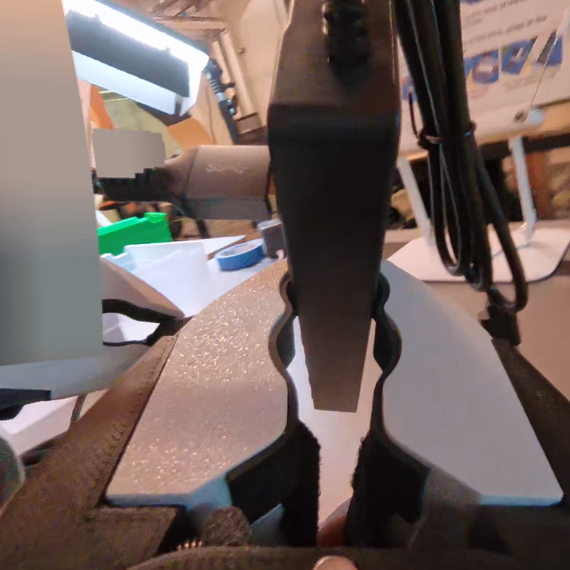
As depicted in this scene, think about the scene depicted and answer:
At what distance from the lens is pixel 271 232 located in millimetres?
784

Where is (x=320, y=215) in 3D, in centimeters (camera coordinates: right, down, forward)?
(0.7, -1.3, 8.2)

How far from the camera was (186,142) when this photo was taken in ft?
9.951

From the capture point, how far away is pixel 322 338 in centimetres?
12.3

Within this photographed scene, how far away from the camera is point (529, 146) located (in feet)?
5.072

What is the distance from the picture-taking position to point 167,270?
543 millimetres

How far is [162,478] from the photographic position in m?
0.068

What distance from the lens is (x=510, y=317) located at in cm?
14.8

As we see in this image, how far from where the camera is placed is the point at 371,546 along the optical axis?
0.683ft

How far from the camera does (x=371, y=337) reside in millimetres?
404
